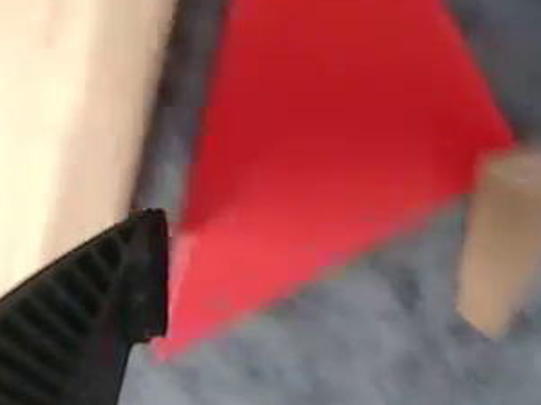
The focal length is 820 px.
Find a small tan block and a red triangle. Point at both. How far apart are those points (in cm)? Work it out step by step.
Small tan block: pixel (518, 217), depth ~ 13.2 cm
Red triangle: pixel (328, 109), depth ~ 12.8 cm
Gap in the image plane ~ 3.5 cm
Depth gap = 13.2 - 12.8 = 0.4 cm
Distance = sqrt(gap in the image plane**2 + depth gap**2) = sqrt(3.5**2 + 0.4**2) = 3.5 cm
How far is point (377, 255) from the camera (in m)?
0.140
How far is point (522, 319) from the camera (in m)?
0.143
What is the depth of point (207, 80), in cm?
13.0
